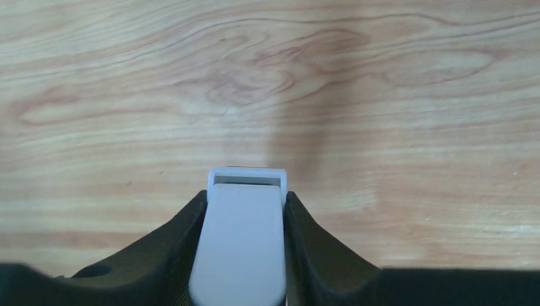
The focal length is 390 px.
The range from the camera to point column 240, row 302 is 89 millimeters.
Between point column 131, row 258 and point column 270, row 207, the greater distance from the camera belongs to point column 270, row 207.
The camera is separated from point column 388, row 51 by 170 millimeters.
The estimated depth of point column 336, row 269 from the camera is 76 millimeters.
